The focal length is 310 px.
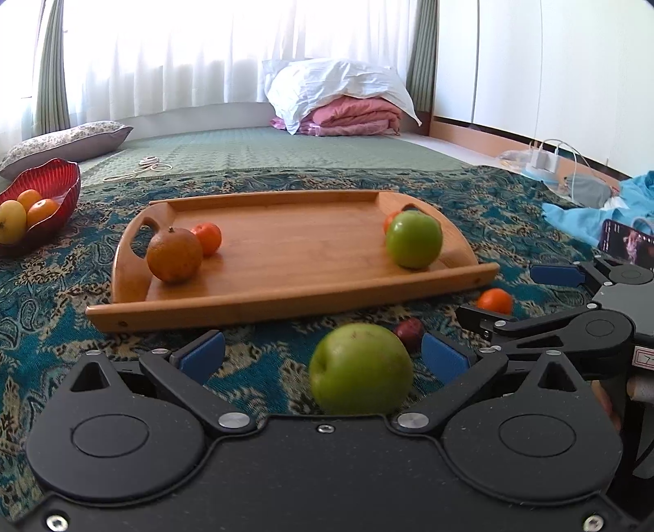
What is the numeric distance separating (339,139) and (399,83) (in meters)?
0.587

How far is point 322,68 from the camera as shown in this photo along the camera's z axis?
1.293 m

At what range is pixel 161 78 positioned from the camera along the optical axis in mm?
1257

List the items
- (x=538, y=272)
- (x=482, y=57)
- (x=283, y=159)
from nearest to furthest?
1. (x=538, y=272)
2. (x=283, y=159)
3. (x=482, y=57)

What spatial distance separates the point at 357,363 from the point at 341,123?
134.7 centimetres

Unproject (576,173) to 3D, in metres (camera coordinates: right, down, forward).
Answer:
(0.751, -0.254, 0.659)

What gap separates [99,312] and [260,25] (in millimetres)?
1726

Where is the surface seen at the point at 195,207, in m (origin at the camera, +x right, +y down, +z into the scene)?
(-0.185, -0.072, 0.404)

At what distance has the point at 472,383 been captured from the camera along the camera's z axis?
7.4 cm

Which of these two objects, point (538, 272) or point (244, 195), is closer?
point (538, 272)

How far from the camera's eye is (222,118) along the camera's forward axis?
1.498 metres

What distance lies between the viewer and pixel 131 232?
27.0 cm

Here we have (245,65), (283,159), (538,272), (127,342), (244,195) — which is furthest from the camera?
(245,65)

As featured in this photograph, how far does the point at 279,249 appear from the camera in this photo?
0.320m

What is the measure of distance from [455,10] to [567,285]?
177.9 cm

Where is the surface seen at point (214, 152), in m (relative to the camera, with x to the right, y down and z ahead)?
(-0.363, -0.344, 0.908)

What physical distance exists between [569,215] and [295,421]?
0.646 meters

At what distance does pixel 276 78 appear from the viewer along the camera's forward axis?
1.400 metres

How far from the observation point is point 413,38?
1508 millimetres

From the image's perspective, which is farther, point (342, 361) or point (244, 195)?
point (244, 195)

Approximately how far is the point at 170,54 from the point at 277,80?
0.630 m

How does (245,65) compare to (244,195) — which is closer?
(244,195)

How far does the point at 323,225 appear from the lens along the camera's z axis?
383 mm
